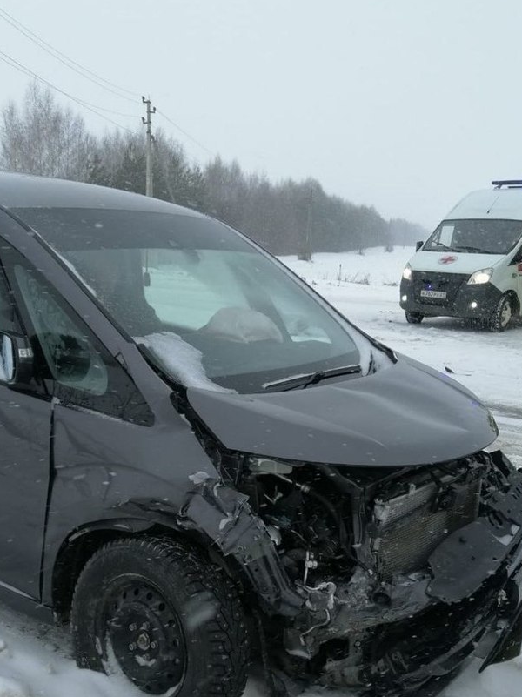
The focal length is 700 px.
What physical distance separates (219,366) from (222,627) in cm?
97

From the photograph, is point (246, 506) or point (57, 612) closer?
point (246, 506)

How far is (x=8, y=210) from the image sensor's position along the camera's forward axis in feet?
9.29

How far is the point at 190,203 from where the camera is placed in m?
48.5

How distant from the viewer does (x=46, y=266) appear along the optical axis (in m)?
2.65

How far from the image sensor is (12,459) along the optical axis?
258cm

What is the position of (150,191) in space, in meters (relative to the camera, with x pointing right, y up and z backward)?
(-5.36, 7.60, -34.48)

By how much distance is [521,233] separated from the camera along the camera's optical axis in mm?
13170

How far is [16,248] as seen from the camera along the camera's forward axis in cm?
270

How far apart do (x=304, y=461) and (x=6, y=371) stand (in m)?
1.10

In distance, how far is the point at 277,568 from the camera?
2161mm

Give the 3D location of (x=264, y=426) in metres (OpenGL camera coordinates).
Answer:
(0.01, -0.26, -2.31)

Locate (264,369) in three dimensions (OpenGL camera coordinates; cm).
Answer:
(2, -8, -282)

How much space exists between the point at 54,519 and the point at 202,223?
1826 millimetres

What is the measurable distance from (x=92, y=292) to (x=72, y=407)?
1.46ft

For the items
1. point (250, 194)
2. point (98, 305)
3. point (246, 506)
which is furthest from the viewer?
point (250, 194)

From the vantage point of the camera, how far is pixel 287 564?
2288 millimetres

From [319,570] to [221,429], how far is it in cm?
58

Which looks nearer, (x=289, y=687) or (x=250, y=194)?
(x=289, y=687)

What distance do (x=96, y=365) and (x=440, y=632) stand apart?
4.94 ft

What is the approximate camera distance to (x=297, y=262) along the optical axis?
5210 centimetres

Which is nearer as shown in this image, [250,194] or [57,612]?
[57,612]

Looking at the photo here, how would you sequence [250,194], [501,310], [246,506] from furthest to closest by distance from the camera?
[250,194], [501,310], [246,506]
